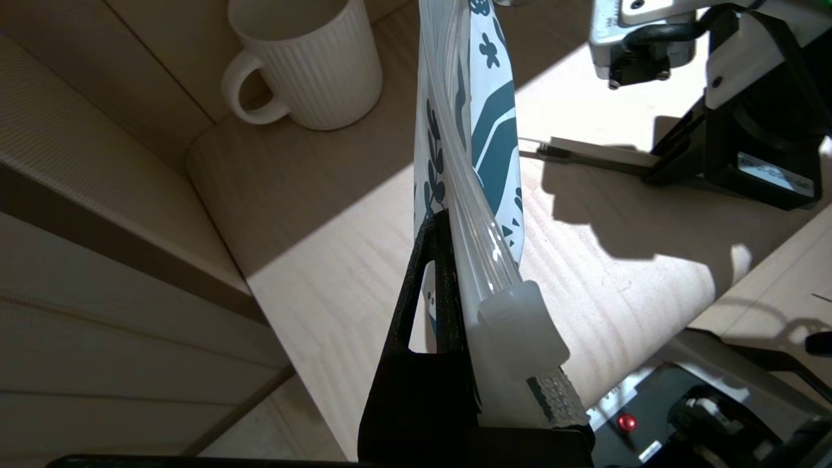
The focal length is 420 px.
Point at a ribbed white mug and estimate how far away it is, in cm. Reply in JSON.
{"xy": [312, 65], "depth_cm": 28.9}
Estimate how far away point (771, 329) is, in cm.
95.4
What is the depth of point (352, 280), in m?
0.304
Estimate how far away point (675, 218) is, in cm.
28.8
